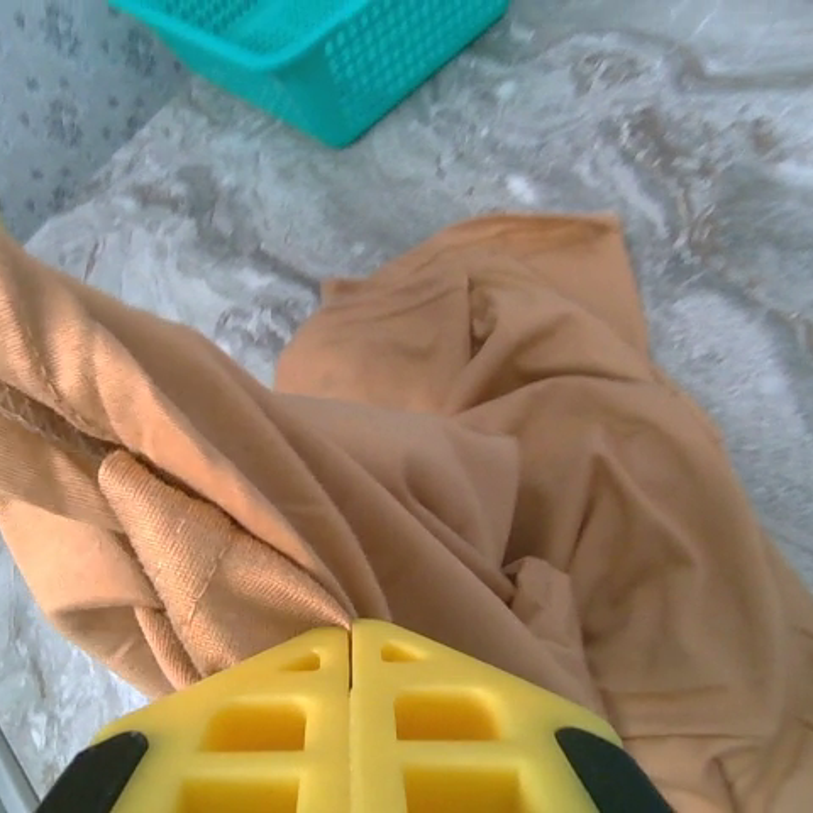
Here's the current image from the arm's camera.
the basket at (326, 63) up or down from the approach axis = up
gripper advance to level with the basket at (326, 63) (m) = 0.43
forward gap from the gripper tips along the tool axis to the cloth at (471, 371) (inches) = 9
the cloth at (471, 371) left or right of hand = right
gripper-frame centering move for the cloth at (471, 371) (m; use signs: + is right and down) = 0.06, 0.05
